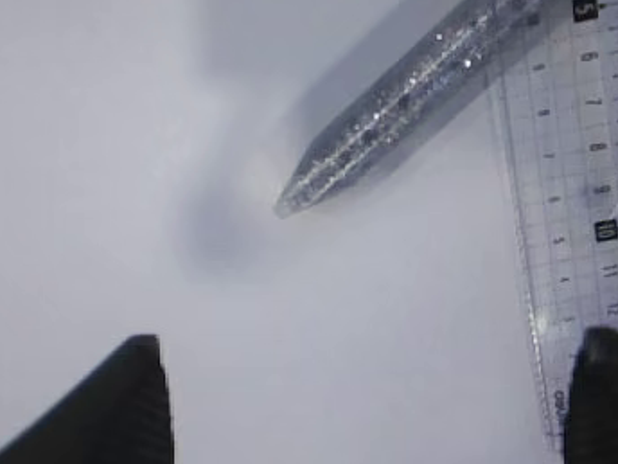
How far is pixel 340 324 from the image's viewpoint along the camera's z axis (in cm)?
21.1

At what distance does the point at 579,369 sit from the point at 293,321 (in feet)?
0.358

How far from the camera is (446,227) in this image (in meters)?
0.201

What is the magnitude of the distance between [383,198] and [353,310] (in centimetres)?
2.9

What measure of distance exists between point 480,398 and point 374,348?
2.9cm

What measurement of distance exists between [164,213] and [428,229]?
0.061m

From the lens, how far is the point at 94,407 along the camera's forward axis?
0.324 feet

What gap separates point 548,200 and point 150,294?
0.095 metres

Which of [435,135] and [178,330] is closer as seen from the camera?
[435,135]

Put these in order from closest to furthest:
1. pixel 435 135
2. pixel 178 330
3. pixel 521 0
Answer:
pixel 521 0 → pixel 435 135 → pixel 178 330

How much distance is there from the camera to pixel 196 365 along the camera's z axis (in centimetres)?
21.9

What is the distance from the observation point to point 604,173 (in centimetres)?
18.9

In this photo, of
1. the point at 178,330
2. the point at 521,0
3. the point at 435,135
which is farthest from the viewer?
the point at 178,330

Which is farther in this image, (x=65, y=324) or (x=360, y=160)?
(x=65, y=324)

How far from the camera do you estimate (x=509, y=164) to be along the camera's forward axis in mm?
193

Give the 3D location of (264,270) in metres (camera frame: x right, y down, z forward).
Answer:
(-0.010, 0.009, 0.209)

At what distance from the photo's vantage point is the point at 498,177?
19.6 cm

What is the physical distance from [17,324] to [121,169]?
4.7cm

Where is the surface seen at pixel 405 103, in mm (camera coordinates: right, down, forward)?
(20, -27, 181)

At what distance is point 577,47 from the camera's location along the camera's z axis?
0.176m

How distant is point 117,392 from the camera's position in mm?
102

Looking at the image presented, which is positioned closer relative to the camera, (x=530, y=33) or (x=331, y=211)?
(x=530, y=33)

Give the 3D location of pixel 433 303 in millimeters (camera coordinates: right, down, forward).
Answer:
(29, 17, 207)
